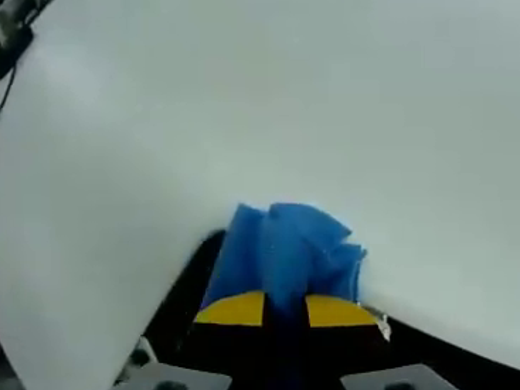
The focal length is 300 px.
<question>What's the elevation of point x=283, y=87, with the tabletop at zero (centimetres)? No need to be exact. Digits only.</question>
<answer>0</answer>
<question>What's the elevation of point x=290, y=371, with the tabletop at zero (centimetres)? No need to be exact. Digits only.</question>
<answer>4</answer>
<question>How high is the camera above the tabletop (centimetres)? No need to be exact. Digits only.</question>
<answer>15</answer>
